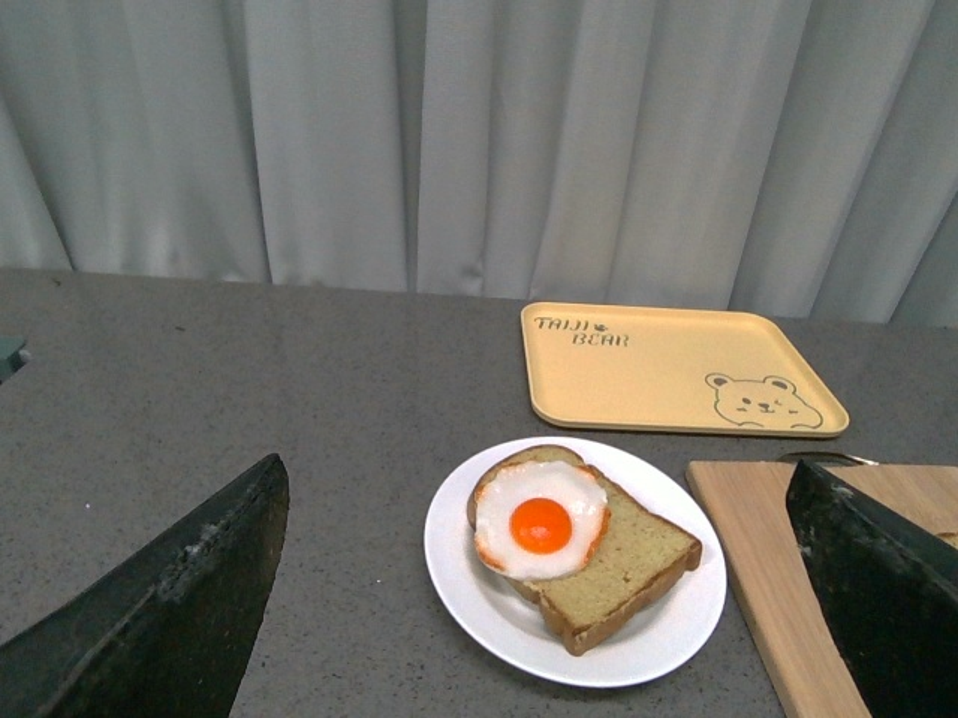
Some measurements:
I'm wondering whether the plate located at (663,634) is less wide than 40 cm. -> Yes
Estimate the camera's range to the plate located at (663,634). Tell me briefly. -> The z-distance from the camera to the plate located at (663,634) is 14.1 in.
